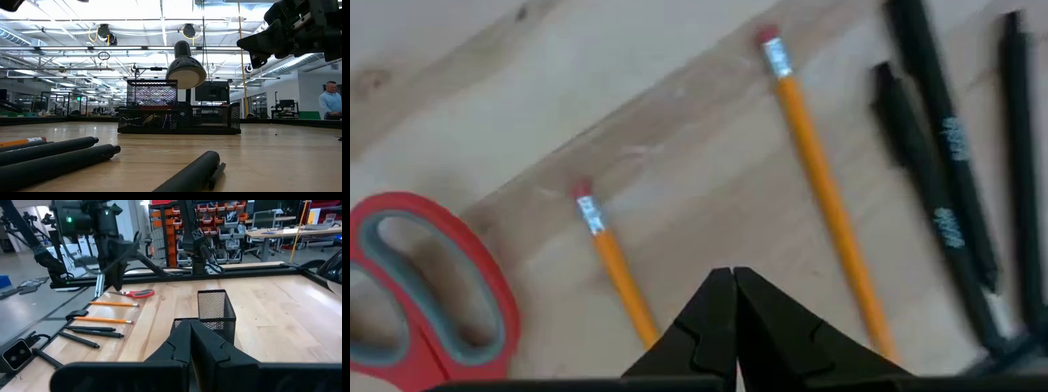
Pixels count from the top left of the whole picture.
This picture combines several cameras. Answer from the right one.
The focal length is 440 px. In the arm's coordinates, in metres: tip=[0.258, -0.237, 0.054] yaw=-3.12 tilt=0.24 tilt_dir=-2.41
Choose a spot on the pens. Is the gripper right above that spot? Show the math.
Pens: pixel (941, 161)
Going straight down, the gripper lands at: (685, 222)
Gap right in the image ~ 0.108 m
Gap up in the image ~ 0.024 m
Image right, in the arm's axes = (cos(yaw), sin(yaw)) = (cos(-3.12), sin(-3.12)) = (-1.000, -0.022)
Image up, in the arm's axes = (-sin(yaw), cos(yaw)) = (0.022, -1.000)
Move = gap right * image right + gap up * image up = 0.108 * (-1.000, -0.022) + 0.024 * (0.022, -1.000) = (-0.107, -0.026) m
Target = tip + move = (0.258, -0.237) + (-0.107, -0.026) = (0.151, -0.263) m
Length of the move = sqrt((-0.107)**2 + (-0.026)**2) = 0.110 m
Lined up (within 0.02 m)? 0.110 >= 0.02, so no
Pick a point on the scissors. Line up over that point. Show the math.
Scissors: pixel (397, 297)
Going straight down, the gripper lands at: (685, 222)
Gap right in the image ~ -0.106 m
Gap up in the image ~ -0.022 m
Image right, in the arm's axes = (cos(yaw), sin(yaw)) = (cos(-3.12), sin(-3.12)) = (-1.000, -0.022)
Image up, in the arm's axes = (-sin(yaw), cos(yaw)) = (0.022, -1.000)
Move = gap right * image right + gap up * image up = -0.106 * (-1.000, -0.022) + (-0.022) * (0.022, -1.000) = (0.106, 0.024) m
Target = tip + move = (0.258, -0.237) + (0.106, 0.024) = (0.364, -0.213) m
Length of the move = sqrt(0.106**2 + 0.024**2) = 0.109 m
Lined up before moving (within 0.02 m)? 0.109 >= 0.02, so no
